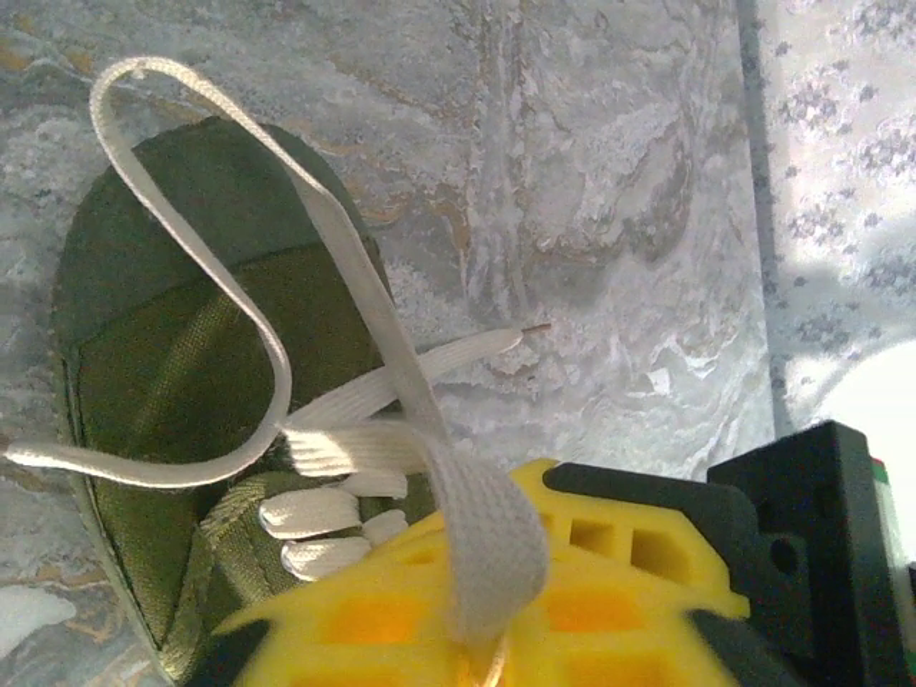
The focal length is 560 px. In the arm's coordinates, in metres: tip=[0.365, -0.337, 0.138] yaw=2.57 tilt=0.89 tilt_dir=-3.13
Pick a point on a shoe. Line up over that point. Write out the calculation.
Shoe: at (172, 358)
Spot straight below the gripper: (287, 485)
Gap right in the picture ≈ -0.021 m
Gap up in the picture ≈ 0.031 m
Picture right, in the arm's axes = (cos(yaw), sin(yaw)) = (cos(2.57), sin(2.57)) = (-0.841, 0.541)
Picture up, in the arm's axes = (-sin(yaw), cos(yaw)) = (-0.541, -0.841)
Move = gap right × picture right + gap up × picture up = -0.021 × (-0.841, 0.541) + 0.031 × (-0.541, -0.841) = (0.001, -0.037) m
Target = tip + move = (0.365, -0.337) + (0.001, -0.037) = (0.366, -0.374) m
Length of the move = √(0.001² + (-0.037)²) = 0.037 m
Lined up to begin with (within 0.02 m)? 0.037 ≥ 0.02, so no
